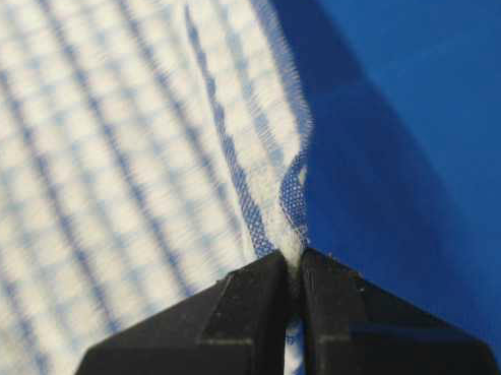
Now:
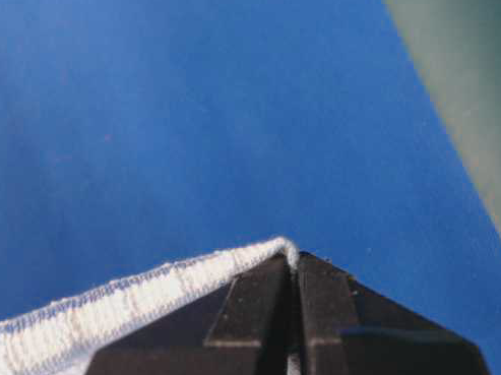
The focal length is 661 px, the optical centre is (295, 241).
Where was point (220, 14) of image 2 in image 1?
out of view
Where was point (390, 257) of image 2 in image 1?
out of view
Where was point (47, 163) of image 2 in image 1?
out of view
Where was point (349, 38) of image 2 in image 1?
out of view
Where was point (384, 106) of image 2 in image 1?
out of view
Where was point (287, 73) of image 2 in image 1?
out of view
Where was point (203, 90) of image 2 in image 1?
out of view
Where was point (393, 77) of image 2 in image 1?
out of view
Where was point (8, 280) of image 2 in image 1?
out of view
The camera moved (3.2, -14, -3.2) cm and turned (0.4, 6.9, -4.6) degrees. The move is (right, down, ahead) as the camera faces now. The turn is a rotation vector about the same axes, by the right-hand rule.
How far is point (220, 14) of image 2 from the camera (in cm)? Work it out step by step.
Same point in image 1: out of view, so can't triangulate
Depth ~ 35.2 cm
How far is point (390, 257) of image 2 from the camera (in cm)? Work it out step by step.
Same point in image 1: out of view, so can't triangulate
Depth ~ 31.6 cm
